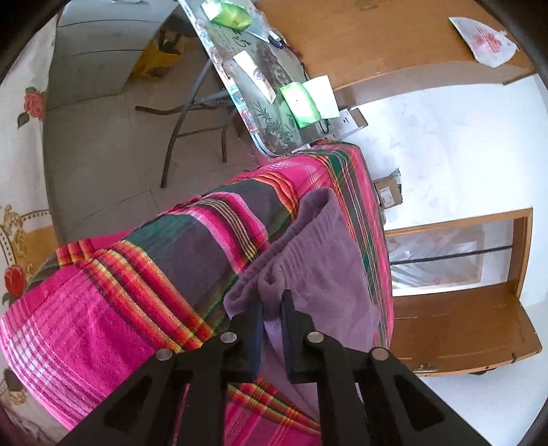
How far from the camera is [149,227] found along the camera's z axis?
0.106m

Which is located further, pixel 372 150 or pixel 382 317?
pixel 372 150

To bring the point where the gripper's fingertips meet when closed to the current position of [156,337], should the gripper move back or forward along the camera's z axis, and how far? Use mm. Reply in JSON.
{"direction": "back", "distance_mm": 47}

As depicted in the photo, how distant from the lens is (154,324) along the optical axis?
0.084 metres

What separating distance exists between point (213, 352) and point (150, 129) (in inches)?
38.67

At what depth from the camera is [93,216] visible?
0.540 metres

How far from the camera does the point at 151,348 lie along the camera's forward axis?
0.080m

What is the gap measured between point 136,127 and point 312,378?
0.997 meters

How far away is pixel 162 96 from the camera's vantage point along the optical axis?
745mm

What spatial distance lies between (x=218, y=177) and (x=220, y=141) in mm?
215

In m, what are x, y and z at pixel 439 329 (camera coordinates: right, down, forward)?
(1.344, 0.707, 1.179)

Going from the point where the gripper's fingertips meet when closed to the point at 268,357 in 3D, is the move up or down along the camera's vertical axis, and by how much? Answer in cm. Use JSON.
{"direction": "down", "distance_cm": 4.4}

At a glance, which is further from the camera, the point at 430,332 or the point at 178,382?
the point at 430,332

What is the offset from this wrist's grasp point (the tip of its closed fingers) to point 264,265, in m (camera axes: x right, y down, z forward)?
(-0.005, -0.018, 0.011)

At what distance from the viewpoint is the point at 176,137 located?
663mm

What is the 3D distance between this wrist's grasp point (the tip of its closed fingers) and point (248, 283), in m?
0.017

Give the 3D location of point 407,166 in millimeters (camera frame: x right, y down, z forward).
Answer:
(951, -520, 1190)

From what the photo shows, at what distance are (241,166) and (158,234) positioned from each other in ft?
3.696

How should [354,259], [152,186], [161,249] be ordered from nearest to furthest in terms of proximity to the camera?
[161,249], [354,259], [152,186]

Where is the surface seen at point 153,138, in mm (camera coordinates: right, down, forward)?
(-515, -447, 733)

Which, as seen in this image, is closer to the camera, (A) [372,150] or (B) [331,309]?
(B) [331,309]

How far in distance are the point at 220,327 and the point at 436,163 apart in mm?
1609

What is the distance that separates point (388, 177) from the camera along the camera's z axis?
1225 mm

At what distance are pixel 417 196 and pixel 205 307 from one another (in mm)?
1603

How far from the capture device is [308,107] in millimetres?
474

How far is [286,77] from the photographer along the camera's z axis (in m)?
0.525

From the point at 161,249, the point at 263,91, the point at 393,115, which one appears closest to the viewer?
the point at 161,249
